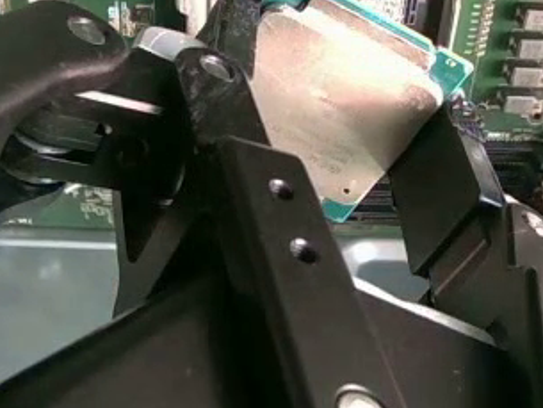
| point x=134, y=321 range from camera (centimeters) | 7.5 |
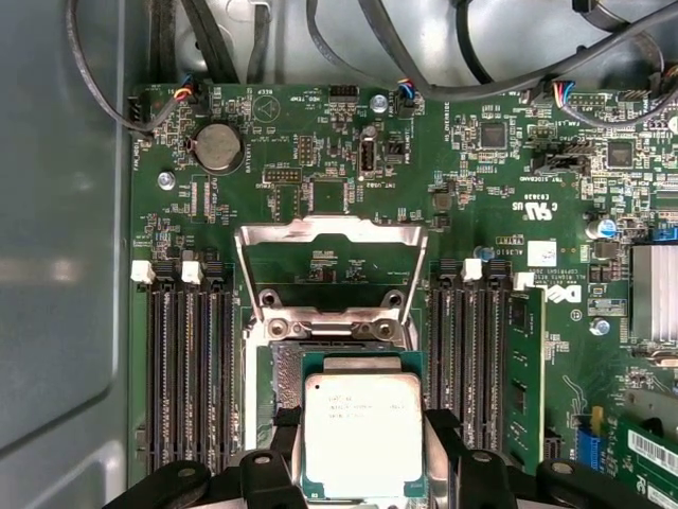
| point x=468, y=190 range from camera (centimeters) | 18.8 |
